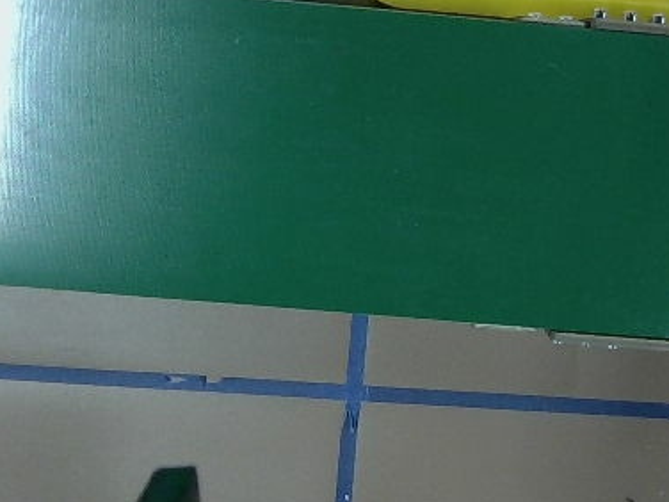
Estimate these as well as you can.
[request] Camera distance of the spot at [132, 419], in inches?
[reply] The depth is 20.1 inches.
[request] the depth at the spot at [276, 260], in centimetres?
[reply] Looks like 40.8 centimetres.
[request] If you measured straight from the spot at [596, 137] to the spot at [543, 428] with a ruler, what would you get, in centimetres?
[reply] Around 19.9 centimetres.
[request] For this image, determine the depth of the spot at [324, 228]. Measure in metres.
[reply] About 0.404 metres.
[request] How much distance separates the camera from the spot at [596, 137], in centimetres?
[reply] Somewhere near 39.0 centimetres.
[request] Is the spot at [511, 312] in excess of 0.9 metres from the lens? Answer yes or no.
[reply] No.
